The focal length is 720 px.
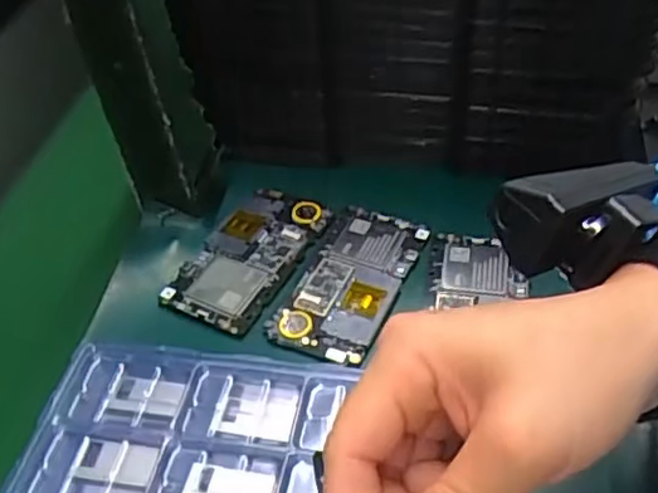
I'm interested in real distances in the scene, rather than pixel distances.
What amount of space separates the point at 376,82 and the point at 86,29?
7.73 inches

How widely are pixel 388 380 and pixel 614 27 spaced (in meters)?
0.326

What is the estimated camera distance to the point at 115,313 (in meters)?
0.456

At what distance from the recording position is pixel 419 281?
1.541ft

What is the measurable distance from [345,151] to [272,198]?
70 mm

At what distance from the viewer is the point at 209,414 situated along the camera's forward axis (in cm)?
40.1

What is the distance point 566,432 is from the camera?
0.193 metres

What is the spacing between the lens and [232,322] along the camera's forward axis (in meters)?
0.455

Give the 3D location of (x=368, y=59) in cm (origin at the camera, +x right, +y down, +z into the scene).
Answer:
(2.7, -12.9, 49.8)

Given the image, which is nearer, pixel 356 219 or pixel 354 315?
pixel 354 315

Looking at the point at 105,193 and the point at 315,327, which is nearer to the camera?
the point at 315,327

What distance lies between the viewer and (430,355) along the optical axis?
0.680 feet

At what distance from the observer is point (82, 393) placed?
40.6cm

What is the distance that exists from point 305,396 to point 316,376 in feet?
0.041

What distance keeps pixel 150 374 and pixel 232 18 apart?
0.232m

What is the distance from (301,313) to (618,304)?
0.845 feet

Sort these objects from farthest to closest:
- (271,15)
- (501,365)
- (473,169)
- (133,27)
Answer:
(473,169), (271,15), (133,27), (501,365)

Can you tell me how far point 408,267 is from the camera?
1.571 feet

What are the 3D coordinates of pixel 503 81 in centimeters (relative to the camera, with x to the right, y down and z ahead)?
(11.6, -11.0, 47.7)

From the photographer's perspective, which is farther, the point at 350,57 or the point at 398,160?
the point at 398,160

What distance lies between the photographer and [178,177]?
0.489m

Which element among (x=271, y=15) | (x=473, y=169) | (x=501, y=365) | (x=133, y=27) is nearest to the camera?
(x=501, y=365)

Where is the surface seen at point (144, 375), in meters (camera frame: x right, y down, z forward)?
(-0.105, 0.074, 0.415)
